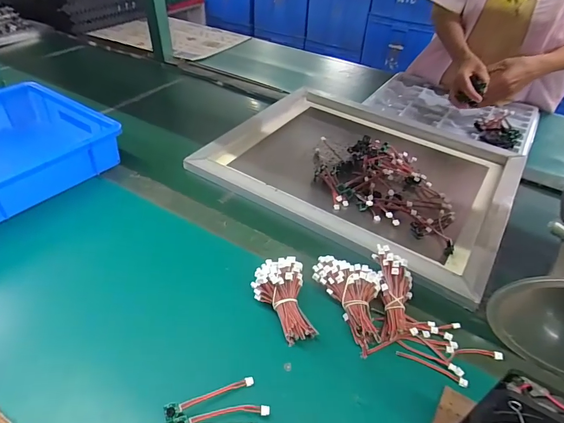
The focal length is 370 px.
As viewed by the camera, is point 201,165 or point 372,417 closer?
point 372,417

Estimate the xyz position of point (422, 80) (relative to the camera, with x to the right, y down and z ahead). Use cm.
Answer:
(38.0, -35.4, 100.3)

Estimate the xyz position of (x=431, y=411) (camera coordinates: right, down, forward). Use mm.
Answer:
(152, 204, 377)

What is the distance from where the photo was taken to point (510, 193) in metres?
0.628

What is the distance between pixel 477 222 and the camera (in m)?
0.588

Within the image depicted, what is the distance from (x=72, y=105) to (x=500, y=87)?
85.8 centimetres

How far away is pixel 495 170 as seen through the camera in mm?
705

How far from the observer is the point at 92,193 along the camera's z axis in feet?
1.980

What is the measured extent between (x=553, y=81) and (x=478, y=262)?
0.685 meters

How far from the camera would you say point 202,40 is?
123.9cm

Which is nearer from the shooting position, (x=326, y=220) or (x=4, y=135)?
(x=326, y=220)

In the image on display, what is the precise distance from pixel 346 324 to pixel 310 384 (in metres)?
0.083

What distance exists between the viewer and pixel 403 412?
0.375 metres

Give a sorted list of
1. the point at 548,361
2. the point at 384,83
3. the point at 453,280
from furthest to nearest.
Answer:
1. the point at 384,83
2. the point at 453,280
3. the point at 548,361

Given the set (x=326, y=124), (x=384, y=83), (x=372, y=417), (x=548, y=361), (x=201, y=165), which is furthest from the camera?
(x=384, y=83)

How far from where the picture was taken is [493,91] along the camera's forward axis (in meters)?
0.775

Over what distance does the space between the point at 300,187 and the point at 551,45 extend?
625 millimetres

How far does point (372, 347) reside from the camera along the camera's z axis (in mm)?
420

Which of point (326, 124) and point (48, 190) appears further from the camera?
point (326, 124)

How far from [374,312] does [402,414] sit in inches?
4.63

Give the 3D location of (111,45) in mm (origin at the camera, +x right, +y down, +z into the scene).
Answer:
(-539, -525, 1169)

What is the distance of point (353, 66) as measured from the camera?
1.099 meters

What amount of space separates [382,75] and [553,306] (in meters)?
0.807
